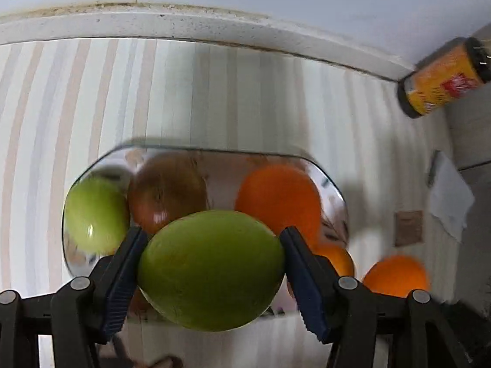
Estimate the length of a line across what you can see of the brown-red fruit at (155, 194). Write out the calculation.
Physical span: about 6.2 cm
Edges: (128, 207), (201, 173)
Apparent span = sqrt((201 - 128)^2 + (207 - 173)^2) = 81 px
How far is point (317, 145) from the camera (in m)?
0.290
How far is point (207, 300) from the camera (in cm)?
8.7
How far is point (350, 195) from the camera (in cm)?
28.5
